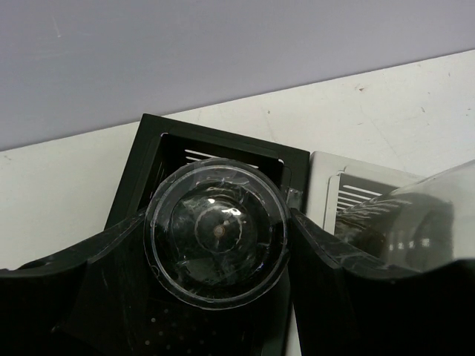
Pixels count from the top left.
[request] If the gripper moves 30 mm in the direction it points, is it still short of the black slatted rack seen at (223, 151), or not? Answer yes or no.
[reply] Yes.
